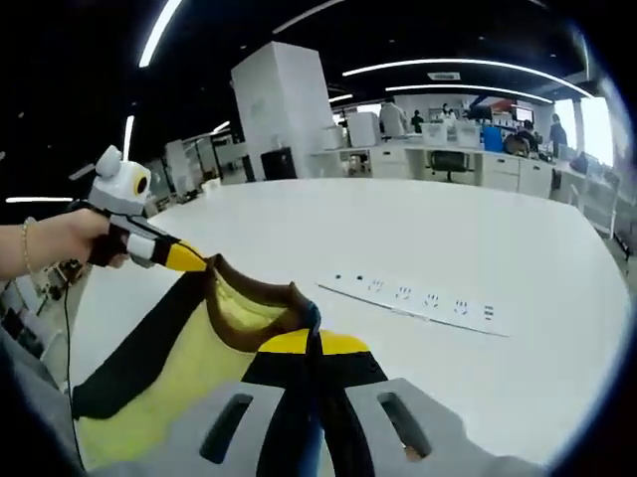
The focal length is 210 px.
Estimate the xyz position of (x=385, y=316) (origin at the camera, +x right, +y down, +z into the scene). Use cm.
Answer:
(8.7, 9.4, 23.6)

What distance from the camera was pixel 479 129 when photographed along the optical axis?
1.297 m

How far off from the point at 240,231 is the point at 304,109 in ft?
8.476

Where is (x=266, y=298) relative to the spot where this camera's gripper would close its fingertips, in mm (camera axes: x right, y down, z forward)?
(-50, -7, 36)

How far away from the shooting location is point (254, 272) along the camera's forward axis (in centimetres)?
37.9

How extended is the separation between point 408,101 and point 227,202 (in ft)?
23.079

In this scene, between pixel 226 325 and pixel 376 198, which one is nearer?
pixel 226 325

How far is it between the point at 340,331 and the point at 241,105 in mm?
3472

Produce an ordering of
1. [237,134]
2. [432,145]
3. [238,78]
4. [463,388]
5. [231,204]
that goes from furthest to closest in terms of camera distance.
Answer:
[237,134]
[238,78]
[432,145]
[231,204]
[463,388]

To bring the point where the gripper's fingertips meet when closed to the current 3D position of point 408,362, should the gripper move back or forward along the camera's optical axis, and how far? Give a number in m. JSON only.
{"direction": "forward", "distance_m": 0.045}

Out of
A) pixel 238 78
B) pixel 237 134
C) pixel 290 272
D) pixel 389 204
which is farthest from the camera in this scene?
pixel 237 134

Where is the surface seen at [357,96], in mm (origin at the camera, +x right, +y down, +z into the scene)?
(1331, -4391, 5306)

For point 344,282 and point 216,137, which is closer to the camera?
point 344,282

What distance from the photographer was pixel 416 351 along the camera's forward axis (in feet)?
0.593

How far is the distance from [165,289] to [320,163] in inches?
110.22

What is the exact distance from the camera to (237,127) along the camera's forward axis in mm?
2973

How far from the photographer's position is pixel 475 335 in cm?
16.8

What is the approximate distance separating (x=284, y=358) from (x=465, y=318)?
230 mm

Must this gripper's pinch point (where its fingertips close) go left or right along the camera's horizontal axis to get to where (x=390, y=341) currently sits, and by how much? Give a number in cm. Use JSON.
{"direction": "right", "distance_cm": 7.2}

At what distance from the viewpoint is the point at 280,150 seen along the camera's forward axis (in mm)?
2436

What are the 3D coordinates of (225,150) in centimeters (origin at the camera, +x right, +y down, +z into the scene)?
(-258.3, -259.3, 536.0)

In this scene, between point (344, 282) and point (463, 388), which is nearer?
point (463, 388)

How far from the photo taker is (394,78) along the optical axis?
4476 millimetres

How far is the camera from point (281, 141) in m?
2.590

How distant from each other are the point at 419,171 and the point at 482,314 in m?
2.469

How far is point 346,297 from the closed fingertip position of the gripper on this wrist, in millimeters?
158

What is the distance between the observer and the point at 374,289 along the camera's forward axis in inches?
11.07
